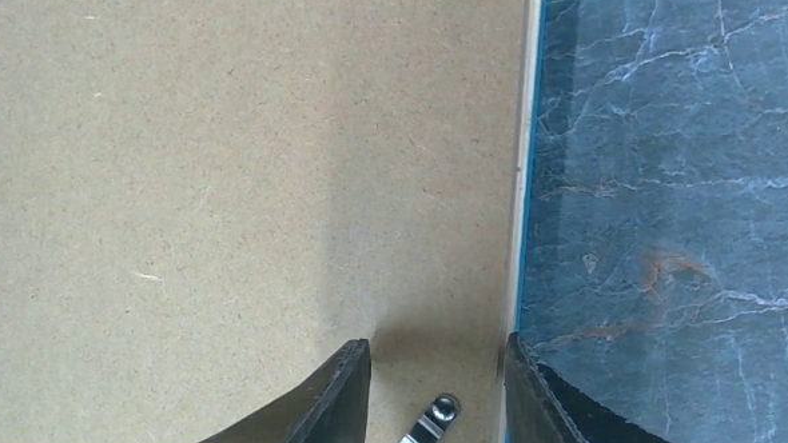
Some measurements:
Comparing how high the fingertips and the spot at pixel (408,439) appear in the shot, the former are higher.
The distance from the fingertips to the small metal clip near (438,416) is 3 centimeters.
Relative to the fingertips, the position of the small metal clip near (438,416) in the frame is lower.
